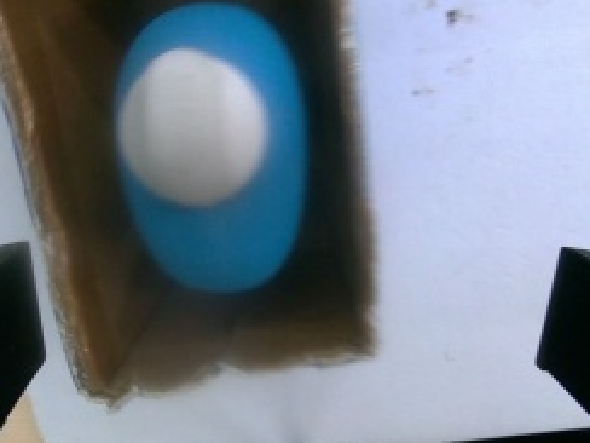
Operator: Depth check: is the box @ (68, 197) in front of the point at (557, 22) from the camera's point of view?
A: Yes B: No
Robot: A
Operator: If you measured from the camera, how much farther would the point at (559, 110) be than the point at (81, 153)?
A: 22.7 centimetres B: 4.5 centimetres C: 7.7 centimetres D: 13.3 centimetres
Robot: D
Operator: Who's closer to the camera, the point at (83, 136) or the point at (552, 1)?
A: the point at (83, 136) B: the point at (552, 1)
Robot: A
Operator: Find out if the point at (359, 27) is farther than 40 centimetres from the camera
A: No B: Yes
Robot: A
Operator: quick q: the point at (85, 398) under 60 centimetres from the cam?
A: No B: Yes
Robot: B
